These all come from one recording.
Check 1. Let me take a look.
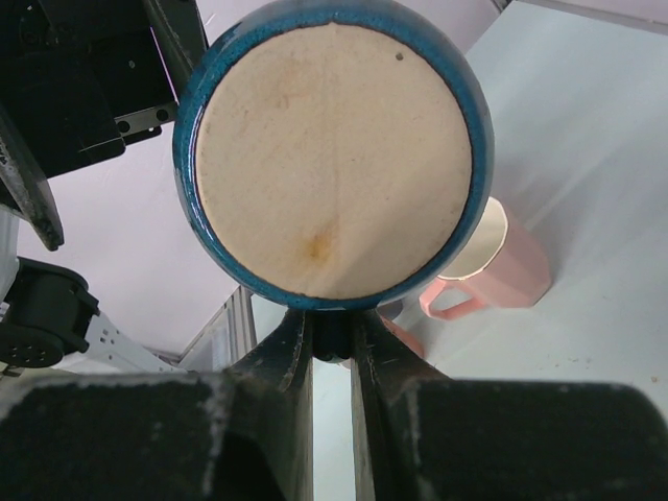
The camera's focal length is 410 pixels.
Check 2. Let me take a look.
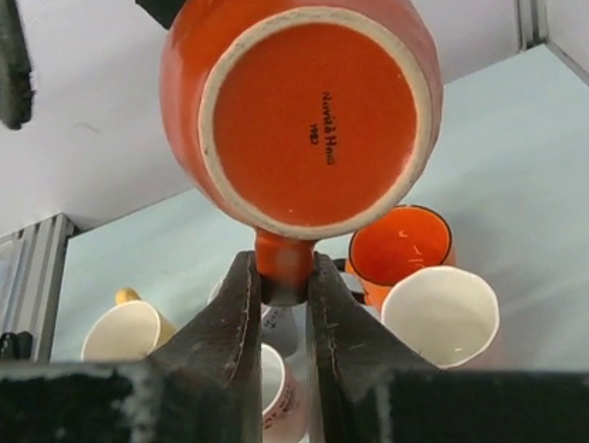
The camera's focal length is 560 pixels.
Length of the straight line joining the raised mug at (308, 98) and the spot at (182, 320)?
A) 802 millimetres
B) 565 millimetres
B
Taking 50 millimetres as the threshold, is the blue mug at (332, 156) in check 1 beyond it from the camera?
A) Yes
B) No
A
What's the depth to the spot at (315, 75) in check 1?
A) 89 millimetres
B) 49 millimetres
A
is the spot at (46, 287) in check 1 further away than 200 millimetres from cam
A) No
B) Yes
B
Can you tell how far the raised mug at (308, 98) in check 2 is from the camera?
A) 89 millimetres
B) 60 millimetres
A
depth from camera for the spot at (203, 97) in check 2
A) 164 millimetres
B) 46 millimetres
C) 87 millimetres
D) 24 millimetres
C
